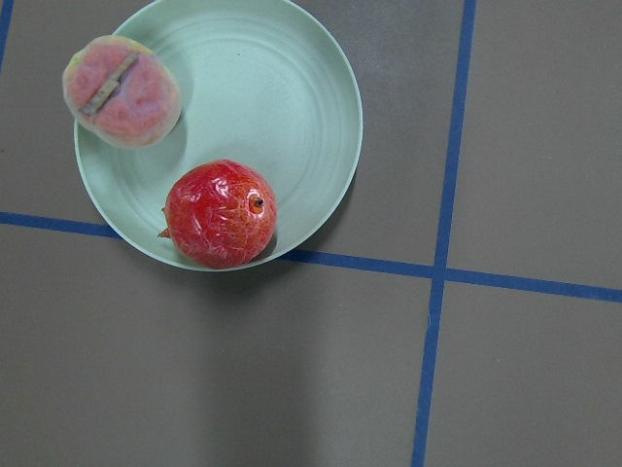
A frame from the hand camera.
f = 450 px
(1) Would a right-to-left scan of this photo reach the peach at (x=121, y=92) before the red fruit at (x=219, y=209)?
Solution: No
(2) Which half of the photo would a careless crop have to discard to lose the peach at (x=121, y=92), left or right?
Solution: Left
